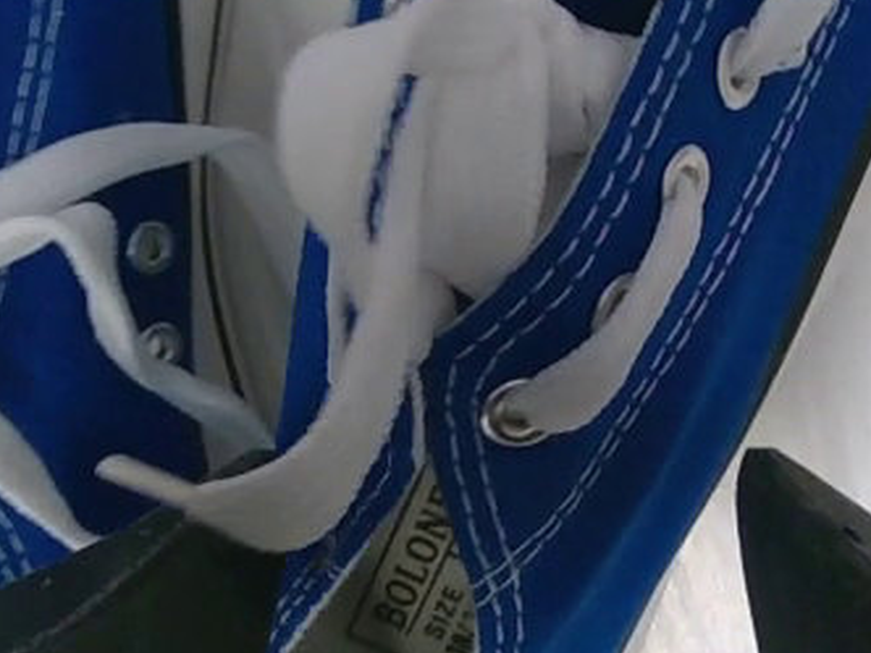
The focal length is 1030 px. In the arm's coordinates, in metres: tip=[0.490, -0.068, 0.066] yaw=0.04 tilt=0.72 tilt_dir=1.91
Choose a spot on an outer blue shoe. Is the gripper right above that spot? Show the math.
Outer blue shoe: pixel (575, 153)
Spot straight below the gripper: (511, 465)
Error right in the image ≈ 0.014 m
Error up in the image ≈ 0.045 m
Image right, in the arm's axes = (cos(yaw), sin(yaw)) = (cos(0.04), sin(0.04)) = (0.999, 0.040)
Image up, in the arm's axes = (-sin(yaw), cos(yaw)) = (-0.040, 0.999)
Move = error right × image right + error up × image up = 0.014 × (0.999, 0.040) + 0.045 × (-0.040, 0.999) = (0.012, 0.046) m
New position = tip + move = (0.490, -0.068) + (0.012, 0.046) = (0.502, -0.022) m
Length of the move = √(0.012² + 0.046²) = 0.048 m
Lined up (within 0.02 m)? 0.048 ≥ 0.02, so no
